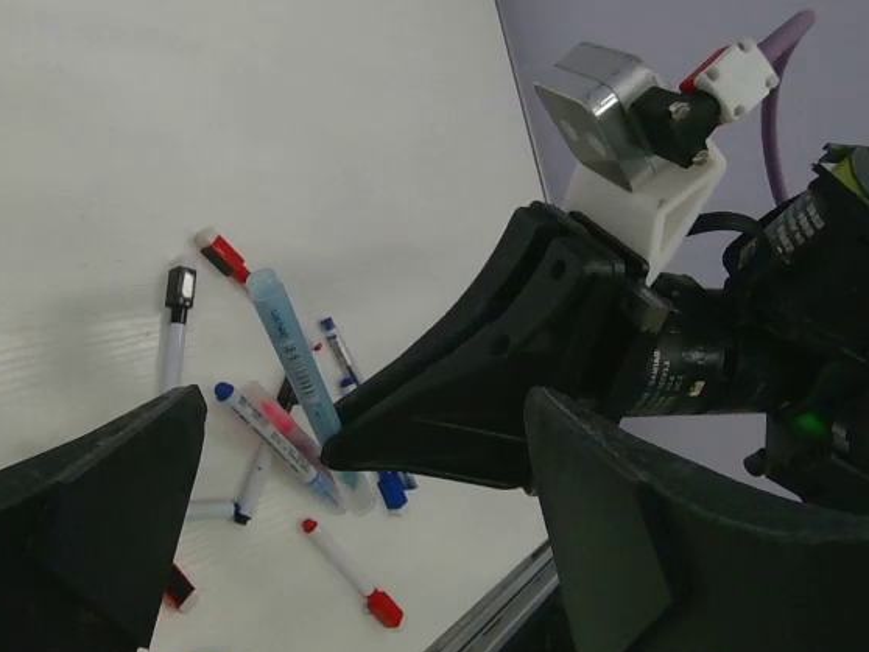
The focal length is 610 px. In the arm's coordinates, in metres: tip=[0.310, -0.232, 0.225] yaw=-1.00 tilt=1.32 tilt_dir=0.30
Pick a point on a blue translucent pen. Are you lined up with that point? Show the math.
Blue translucent pen: pixel (270, 299)
Going straight down, the gripper lands at: (53, 462)
Offset right in the image ≈ 0.002 m
Offset up in the image ≈ 0.038 m
Image right, in the arm's axes = (cos(yaw), sin(yaw)) = (cos(-1.00), sin(-1.00)) = (0.540, -0.841)
Image up, in the arm's axes = (-sin(yaw), cos(yaw)) = (0.841, 0.540)
Move = offset right × image right + offset up × image up = 0.002 × (0.540, -0.841) + 0.038 × (0.841, 0.540) = (0.033, 0.019) m
Target = tip + move = (0.310, -0.232) + (0.033, 0.019) = (0.343, -0.213) m
Distance to move = √(0.033² + 0.019²) = 0.038 m
Lined up (within 0.02 m)? 0.038 ≥ 0.02, so no
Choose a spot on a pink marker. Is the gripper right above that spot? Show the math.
Pink marker: pixel (380, 602)
Going straight down, the gripper lands at: (53, 462)
Offset right in the image ≈ 0.221 m
Offset up in the image ≈ -0.079 m
Image right, in the arm's axes = (cos(yaw), sin(yaw)) = (cos(-1.00), sin(-1.00)) = (0.540, -0.841)
Image up, in the arm's axes = (-sin(yaw), cos(yaw)) = (0.841, 0.540)
Move = offset right × image right + offset up × image up = 0.221 × (0.540, -0.841) + (-0.079) × (0.841, 0.540) = (0.053, -0.229) m
Target = tip + move = (0.310, -0.232) + (0.053, -0.229) = (0.363, -0.461) m
Distance to move = √(0.053² + (-0.229)²) = 0.235 m
Lined up (within 0.02 m)? 0.235 ≥ 0.02, so no
